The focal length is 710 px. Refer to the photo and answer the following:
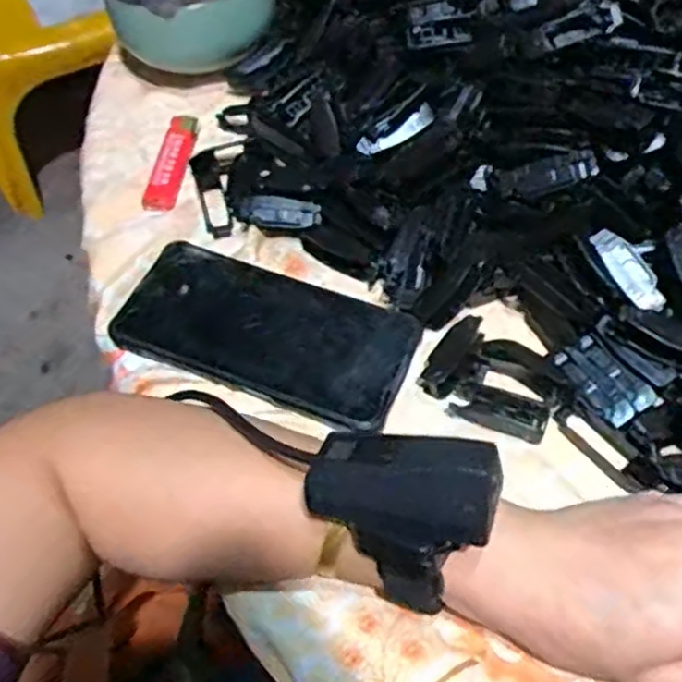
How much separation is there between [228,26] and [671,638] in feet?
1.487

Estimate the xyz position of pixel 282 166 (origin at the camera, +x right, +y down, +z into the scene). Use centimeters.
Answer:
(-3.7, -11.1, 45.5)

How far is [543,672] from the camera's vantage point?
300 millimetres

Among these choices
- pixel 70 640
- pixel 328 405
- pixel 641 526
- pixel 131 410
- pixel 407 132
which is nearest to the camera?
pixel 641 526

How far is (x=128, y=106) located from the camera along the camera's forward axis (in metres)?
0.525

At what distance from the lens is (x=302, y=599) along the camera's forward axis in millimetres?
330

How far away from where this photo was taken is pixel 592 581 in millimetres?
272

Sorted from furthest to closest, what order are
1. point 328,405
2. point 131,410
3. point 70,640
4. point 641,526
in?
point 70,640, point 328,405, point 131,410, point 641,526

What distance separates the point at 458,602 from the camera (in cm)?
28.3

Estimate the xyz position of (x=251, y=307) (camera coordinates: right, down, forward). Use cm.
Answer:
(-5.1, -1.9, 41.1)

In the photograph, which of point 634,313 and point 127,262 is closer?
point 634,313

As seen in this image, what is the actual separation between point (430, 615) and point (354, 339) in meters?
0.151

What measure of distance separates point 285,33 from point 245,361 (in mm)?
256

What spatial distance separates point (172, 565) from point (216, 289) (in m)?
0.166

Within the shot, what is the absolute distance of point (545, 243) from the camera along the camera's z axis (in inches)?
15.33

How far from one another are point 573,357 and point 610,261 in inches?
2.06

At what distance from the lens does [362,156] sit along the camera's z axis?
0.427 meters

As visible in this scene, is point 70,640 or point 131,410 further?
point 70,640

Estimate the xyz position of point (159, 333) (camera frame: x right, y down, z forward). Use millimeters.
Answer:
(-102, -4, 402)

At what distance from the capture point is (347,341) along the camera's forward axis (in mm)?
397

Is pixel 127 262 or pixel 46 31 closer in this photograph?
pixel 127 262

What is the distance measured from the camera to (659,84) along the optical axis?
0.363m

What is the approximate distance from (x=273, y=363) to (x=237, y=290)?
53mm
